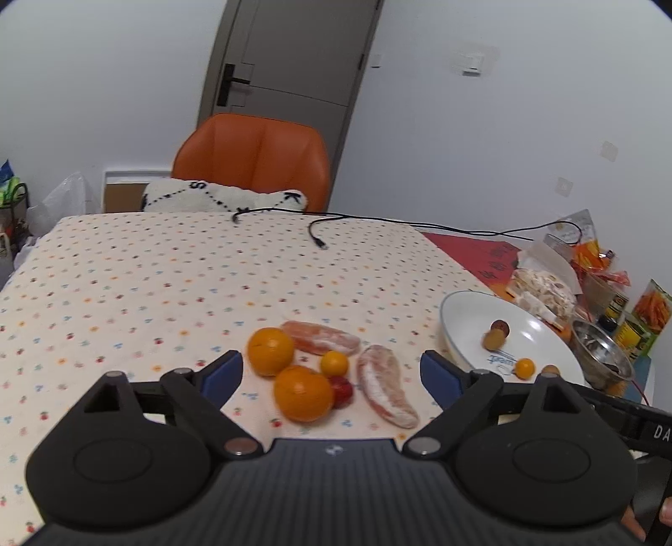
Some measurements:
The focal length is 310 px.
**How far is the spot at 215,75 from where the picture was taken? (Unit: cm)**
124.8

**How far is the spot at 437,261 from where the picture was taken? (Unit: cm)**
55.3

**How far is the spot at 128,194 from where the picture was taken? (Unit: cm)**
128.4

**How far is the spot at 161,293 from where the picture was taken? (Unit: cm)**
28.8

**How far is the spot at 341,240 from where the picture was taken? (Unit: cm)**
52.7

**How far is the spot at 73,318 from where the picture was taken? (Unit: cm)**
21.5

